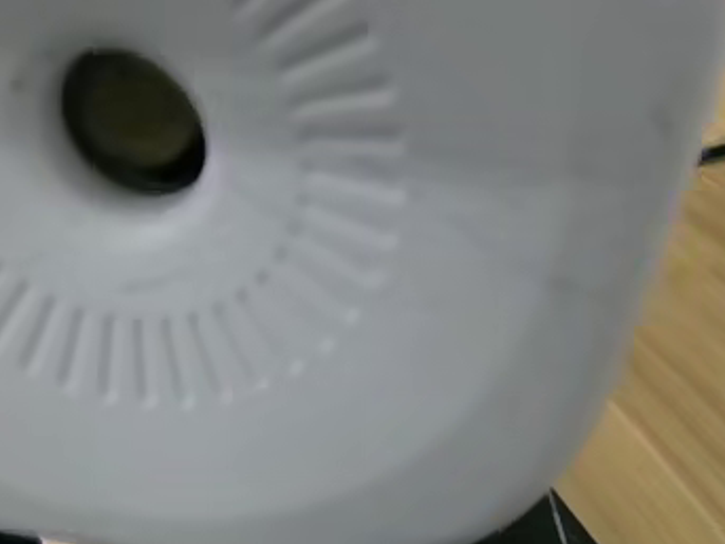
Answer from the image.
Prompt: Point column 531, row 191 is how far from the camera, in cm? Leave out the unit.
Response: 5

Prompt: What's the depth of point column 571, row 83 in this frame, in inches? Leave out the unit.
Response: 2

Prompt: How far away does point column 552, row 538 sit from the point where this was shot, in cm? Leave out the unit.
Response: 7

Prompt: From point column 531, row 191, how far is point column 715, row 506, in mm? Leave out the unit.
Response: 325

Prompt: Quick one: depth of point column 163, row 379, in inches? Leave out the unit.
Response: 2

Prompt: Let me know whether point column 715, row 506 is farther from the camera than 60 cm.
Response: no

